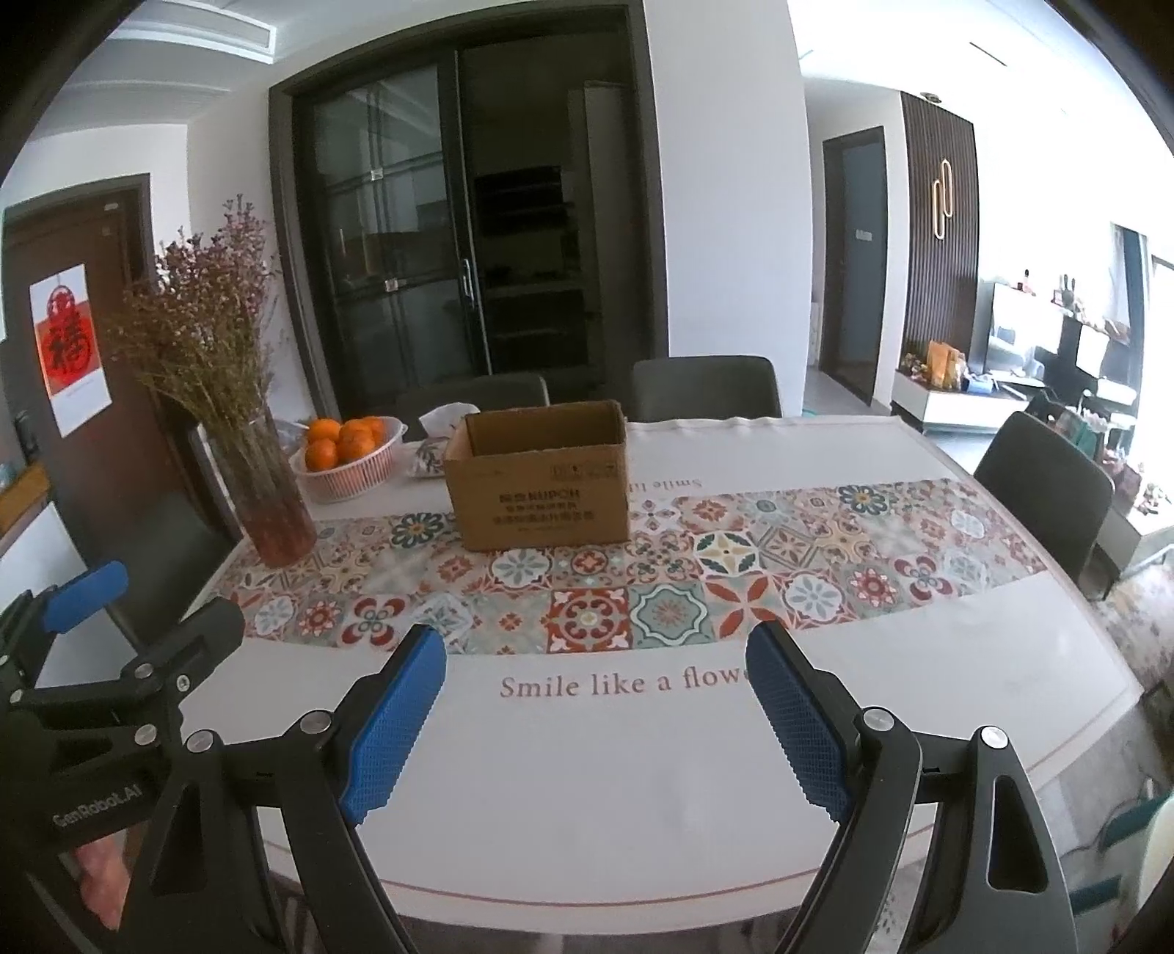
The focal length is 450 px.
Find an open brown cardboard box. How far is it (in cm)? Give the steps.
Position in the image: (539, 483)
Edges: (446, 483), (627, 471)
Span in the image = √((627 - 446)² + (483 - 471)²) = 181 px
True span ≈ 22.9 cm
Depth = focal length · true span / span in the image = 450 · 22.9 / 181 = 56.9 cm
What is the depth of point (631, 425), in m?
0.951
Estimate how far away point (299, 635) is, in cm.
49.5
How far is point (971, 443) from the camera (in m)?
2.184
